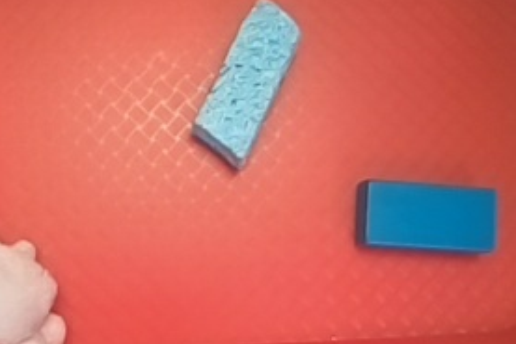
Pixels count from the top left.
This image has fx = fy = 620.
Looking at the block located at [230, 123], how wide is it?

about 2.6 cm

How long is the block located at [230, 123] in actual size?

about 6.8 cm

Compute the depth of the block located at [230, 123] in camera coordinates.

about 26.5 cm

